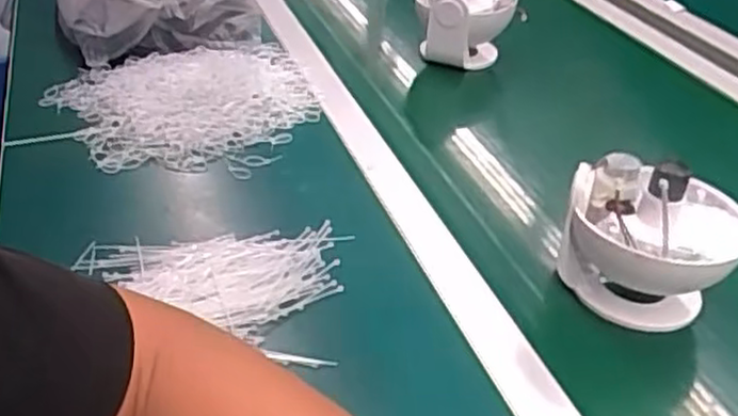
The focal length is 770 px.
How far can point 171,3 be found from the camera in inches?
35.43

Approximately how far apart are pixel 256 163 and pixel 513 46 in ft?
1.240

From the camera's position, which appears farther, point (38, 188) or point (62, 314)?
point (38, 188)

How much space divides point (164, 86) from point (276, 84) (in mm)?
125

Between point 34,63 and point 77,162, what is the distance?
0.500 metres

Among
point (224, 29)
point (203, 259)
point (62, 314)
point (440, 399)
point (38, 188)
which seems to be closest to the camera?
point (62, 314)

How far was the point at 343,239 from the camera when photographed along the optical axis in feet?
2.151

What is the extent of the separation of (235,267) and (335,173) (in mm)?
171

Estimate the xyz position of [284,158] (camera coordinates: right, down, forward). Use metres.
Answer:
(-0.084, -0.049, 0.751)

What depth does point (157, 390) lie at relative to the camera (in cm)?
30.3

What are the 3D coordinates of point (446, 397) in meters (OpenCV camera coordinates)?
(0.047, 0.121, 0.522)

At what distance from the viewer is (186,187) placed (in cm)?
70.6

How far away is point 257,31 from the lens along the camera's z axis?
3.097ft

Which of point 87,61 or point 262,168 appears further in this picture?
point 87,61

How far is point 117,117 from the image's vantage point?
2.560 ft

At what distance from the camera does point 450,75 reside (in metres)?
0.969

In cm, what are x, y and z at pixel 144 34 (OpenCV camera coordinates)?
(-27.4, -21.2, 90.1)

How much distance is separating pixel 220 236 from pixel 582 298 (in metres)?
0.290

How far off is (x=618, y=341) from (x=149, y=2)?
62.9cm

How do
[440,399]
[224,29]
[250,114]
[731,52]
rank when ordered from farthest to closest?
[731,52] > [224,29] > [250,114] > [440,399]

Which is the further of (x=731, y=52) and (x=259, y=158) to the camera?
(x=731, y=52)

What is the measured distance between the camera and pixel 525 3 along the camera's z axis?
3.035ft

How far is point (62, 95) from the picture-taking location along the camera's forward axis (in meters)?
0.819
